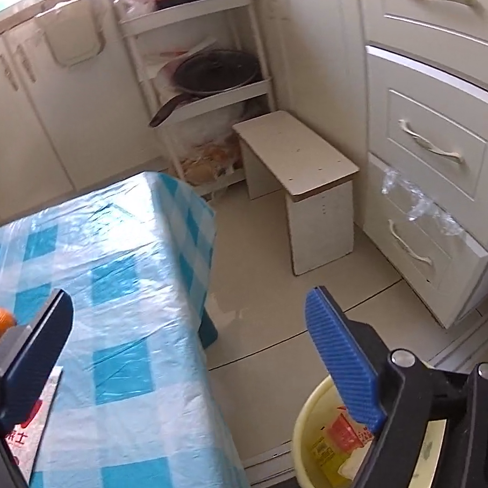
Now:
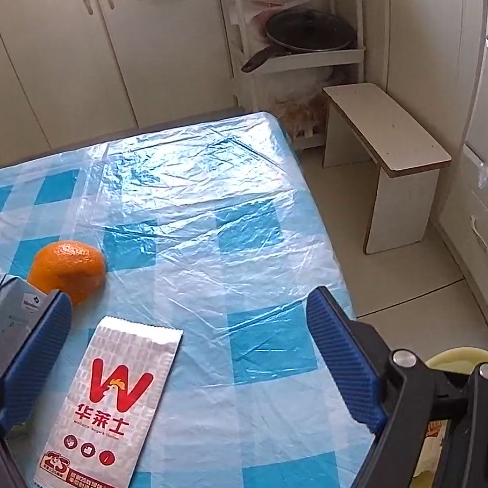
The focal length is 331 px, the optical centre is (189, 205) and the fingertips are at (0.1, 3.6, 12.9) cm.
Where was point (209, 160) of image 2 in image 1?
[93, 226]
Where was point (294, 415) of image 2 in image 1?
[135, 427]
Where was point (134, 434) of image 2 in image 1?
[31, 443]
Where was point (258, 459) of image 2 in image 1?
[110, 461]
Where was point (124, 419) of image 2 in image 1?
[24, 433]
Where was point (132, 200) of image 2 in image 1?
[35, 268]
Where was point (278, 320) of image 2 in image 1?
[128, 353]
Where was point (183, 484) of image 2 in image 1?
[62, 479]
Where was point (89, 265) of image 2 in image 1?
out of view
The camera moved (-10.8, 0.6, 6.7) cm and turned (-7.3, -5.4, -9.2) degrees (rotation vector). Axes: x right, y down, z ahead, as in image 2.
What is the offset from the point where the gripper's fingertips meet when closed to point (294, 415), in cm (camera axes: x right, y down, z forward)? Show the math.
Match in image 1: (135, 427)
Lens distortion: too large to triangulate
Depth by eye ≈ 16.5 cm
Right of the camera ≈ 6.4 cm
Down from the camera ≈ 12.8 cm
Offset = (right, down, depth) - fingertips = (6.4, 12.8, 16.5) - (0.1, 3.6, 12.9) = (6.3, 9.2, 3.6) cm
Between the fingers? no
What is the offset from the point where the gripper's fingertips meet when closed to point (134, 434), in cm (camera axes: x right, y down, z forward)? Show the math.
Match in image 1: (31, 443)
Lens distortion: too large to triangulate
Depth by eye ≈ 17.5 cm
Right of the camera ≈ -3.5 cm
Down from the camera ≈ 14.9 cm
Offset = (right, down, depth) - fingertips = (-3.5, 14.9, 17.5) - (0.1, 3.6, 12.9) = (-3.6, 11.3, 4.6) cm
Between the fingers? no
